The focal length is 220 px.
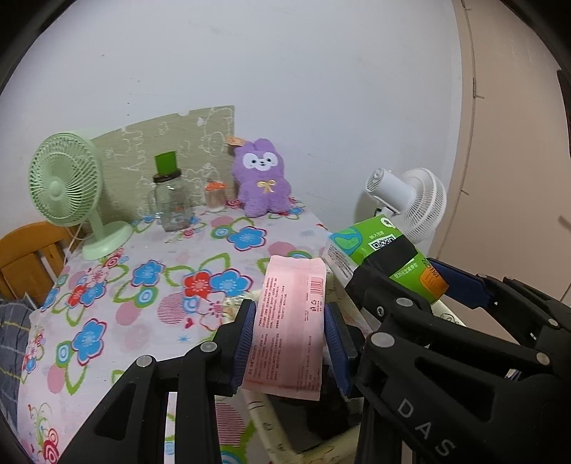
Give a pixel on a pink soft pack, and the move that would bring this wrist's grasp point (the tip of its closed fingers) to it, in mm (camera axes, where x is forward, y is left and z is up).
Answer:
(290, 321), offset (-18, -2, -3)

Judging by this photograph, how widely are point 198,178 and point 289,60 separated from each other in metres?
0.44

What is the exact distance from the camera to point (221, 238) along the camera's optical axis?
45.5cm

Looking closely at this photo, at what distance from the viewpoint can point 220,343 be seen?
7.9 cm

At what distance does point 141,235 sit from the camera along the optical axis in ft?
1.54

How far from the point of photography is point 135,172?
484 millimetres

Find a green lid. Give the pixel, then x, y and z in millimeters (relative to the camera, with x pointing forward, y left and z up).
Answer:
(166, 163), at (406, 268, 191)

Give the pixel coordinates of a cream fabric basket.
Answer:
(266, 424)

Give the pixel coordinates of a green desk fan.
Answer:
(67, 188)

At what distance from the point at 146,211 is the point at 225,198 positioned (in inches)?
10.10

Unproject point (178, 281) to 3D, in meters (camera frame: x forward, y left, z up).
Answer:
(0.341, 0.186, -0.055)

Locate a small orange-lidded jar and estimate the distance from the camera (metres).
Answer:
[215, 195], 0.532 metres

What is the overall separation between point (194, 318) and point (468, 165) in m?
1.22

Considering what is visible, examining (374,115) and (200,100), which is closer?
(200,100)

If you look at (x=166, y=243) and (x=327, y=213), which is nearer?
(x=166, y=243)

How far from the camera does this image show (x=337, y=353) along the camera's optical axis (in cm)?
7.8

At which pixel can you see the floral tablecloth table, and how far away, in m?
(142, 285), 0.330 m

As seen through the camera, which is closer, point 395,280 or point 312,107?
point 395,280

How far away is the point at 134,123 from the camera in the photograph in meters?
0.41

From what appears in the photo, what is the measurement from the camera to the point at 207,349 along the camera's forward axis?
0.07 meters

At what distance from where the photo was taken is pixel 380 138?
68.5cm

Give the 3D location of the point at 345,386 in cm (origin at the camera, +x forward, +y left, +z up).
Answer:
(6.3, -2.0, -4.7)

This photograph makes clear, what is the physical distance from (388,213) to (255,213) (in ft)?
1.46
